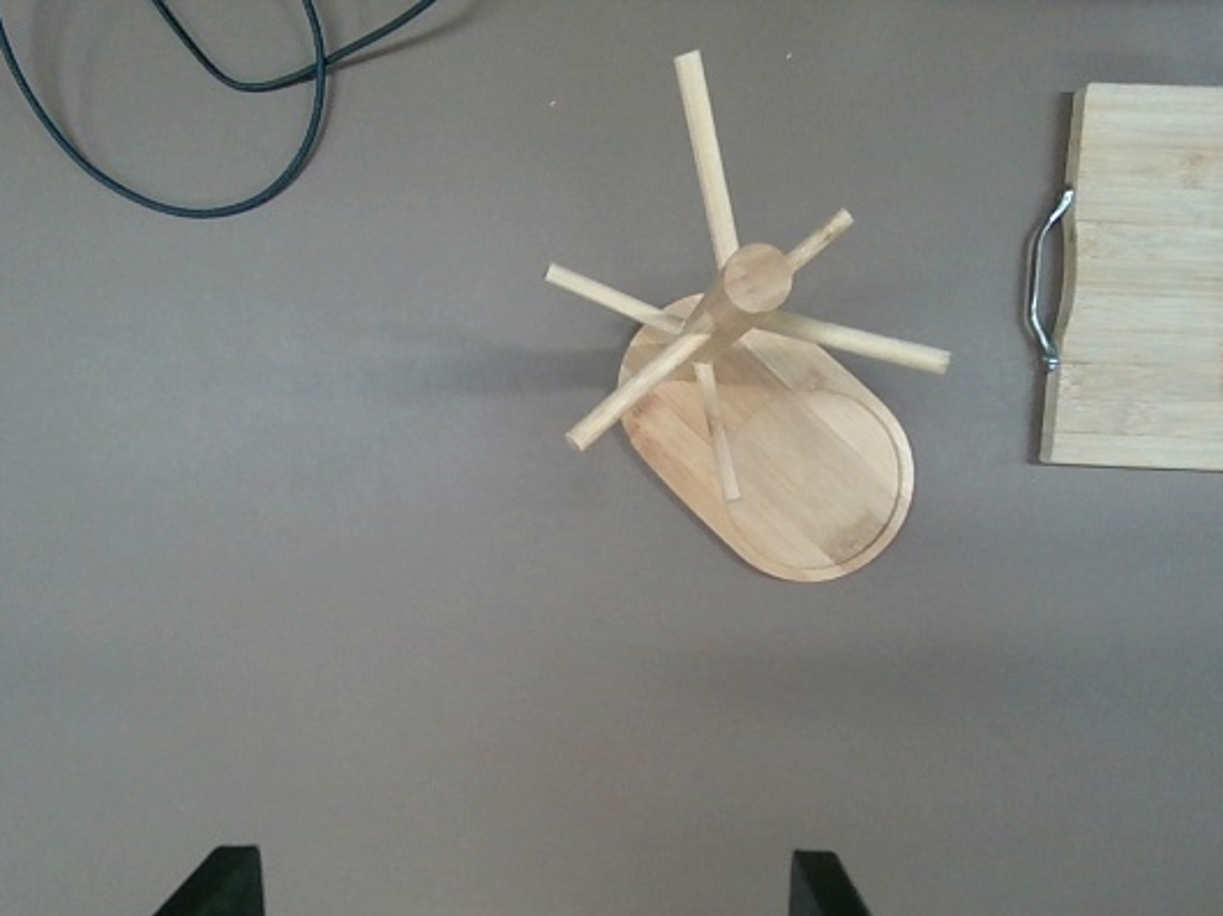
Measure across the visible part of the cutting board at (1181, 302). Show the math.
Actual size ≈ 23.6 cm
Edge pixels: (1176, 466), (1188, 88)
Apparent size = √((1188 - 1176)² + (466 - 88)²) = 378 px
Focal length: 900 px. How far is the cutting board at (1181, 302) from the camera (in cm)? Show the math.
Depth = focal length · actual size / apparent size = 900 · 23.6 / 378 = 56.2 cm
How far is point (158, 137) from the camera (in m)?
0.584
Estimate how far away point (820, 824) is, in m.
0.632
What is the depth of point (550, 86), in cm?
57.7
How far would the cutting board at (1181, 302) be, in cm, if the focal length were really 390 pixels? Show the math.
Depth = focal length · actual size / apparent size = 390 · 23.6 / 378 = 24.3 cm
